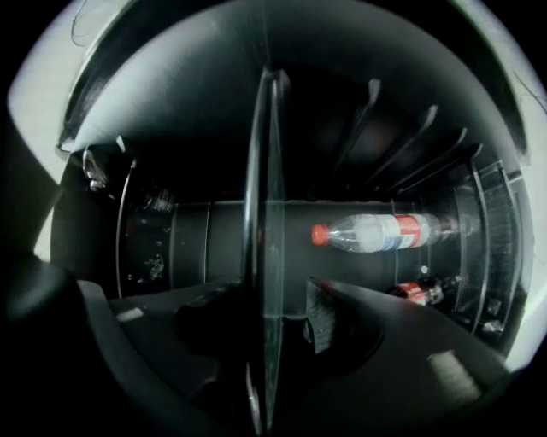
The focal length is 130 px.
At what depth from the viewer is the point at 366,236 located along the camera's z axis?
0.178 m

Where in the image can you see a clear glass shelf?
(265, 205)

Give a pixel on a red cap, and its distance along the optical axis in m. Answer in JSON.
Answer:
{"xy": [320, 235], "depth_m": 0.197}

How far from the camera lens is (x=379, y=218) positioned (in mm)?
180

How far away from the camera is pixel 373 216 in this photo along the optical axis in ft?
0.611

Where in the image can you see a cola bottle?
(420, 291)

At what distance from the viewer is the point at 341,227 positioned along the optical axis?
0.636 feet

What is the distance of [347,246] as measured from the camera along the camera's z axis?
0.623 ft
